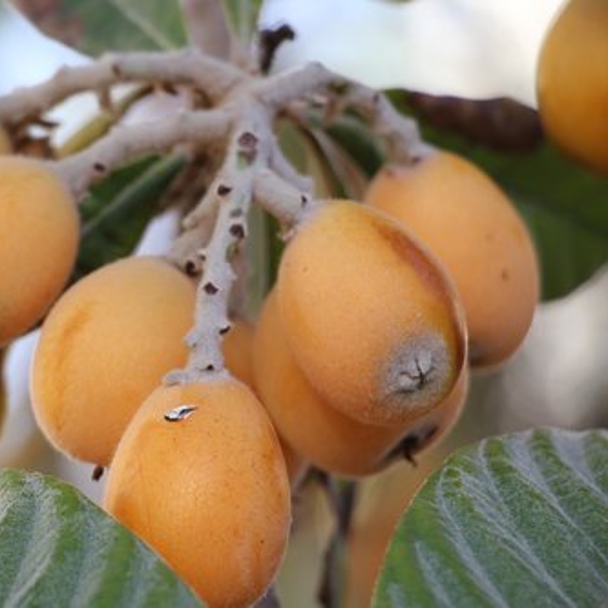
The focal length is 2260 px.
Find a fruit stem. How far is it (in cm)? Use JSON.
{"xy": [117, 73], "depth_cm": 53.2}
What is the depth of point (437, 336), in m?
0.453
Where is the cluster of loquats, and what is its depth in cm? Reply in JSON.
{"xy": [178, 311], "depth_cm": 47.1}
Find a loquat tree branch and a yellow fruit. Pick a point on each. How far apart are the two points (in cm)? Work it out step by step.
Loquat tree branch: pixel (225, 240), depth ≈ 46.9 cm
Yellow fruit: pixel (205, 488), depth ≈ 41.9 cm
Gap in the image plane ≈ 4.8 cm
Depth gap = 46.9 - 41.9 = 5.0 cm
Straight-line distance = √(gap in the image plane² + depth gap²) = √(4.8² + 5.0²) = 6.9 cm
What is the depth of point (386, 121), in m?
0.529
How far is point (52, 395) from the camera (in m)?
0.470
